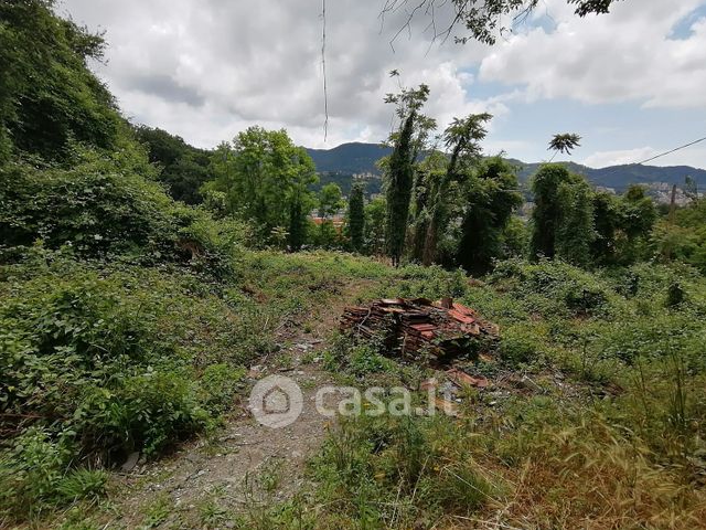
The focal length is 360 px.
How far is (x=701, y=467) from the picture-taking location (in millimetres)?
2103

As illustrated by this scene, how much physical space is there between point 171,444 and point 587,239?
60.2ft

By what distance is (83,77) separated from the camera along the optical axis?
12498 millimetres

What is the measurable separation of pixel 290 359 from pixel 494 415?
265cm

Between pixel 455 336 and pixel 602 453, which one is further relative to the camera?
pixel 455 336

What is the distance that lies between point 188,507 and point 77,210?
644 cm

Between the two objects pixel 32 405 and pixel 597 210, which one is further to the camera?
pixel 597 210

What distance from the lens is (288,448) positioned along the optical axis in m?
2.98

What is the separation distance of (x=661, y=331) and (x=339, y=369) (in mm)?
4571

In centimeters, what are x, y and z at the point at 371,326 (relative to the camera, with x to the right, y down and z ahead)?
(28, 94, 560)

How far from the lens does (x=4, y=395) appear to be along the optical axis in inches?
113

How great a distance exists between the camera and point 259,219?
29.9 metres

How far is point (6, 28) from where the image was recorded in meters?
6.40

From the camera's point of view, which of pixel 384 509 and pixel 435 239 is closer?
pixel 384 509

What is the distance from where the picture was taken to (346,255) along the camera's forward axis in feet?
61.9

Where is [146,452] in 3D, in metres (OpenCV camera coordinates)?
(-1.58, 1.43, 2.79)

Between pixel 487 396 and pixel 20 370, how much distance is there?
4.22 metres

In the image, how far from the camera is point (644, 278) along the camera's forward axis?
38.6 feet

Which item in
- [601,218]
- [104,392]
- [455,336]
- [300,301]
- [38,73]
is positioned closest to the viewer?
[104,392]

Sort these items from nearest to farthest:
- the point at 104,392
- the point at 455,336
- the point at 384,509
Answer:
the point at 384,509, the point at 104,392, the point at 455,336

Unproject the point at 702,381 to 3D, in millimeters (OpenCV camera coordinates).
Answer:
(2993, 997, 3119)

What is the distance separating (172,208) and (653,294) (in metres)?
12.1

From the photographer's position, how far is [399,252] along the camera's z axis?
59.5 feet
